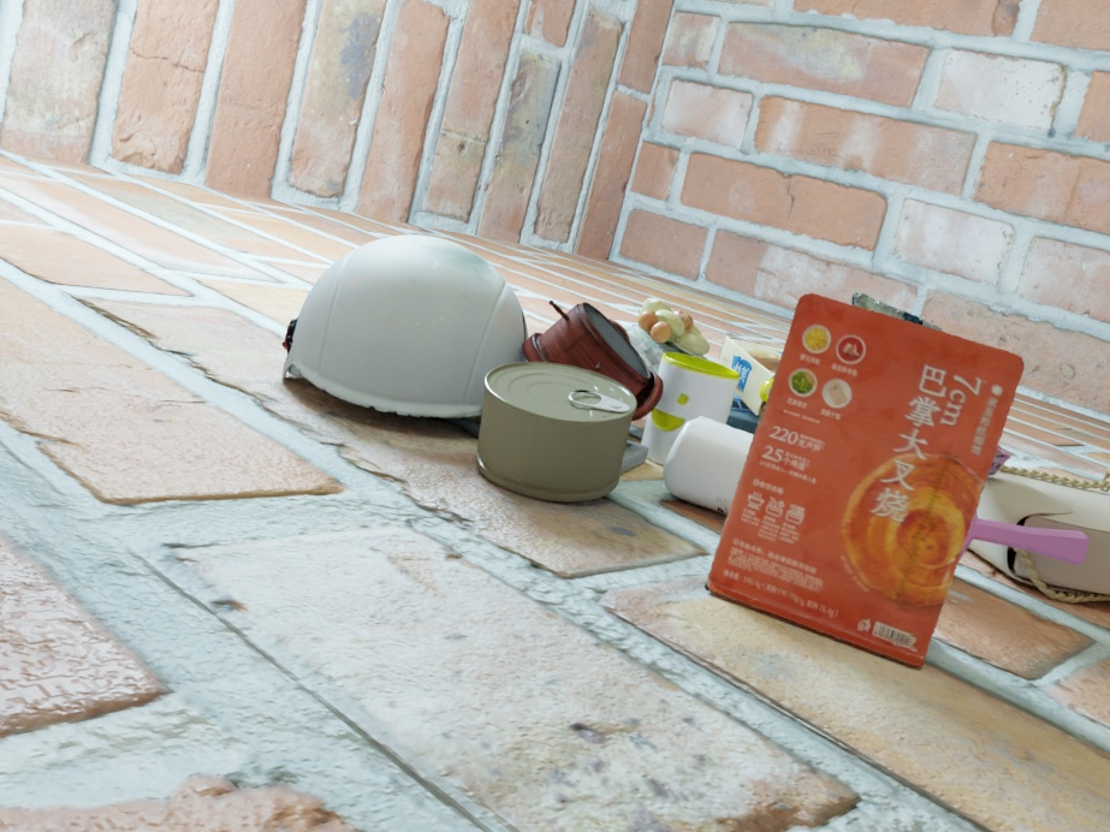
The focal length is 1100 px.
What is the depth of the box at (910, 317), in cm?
104.4
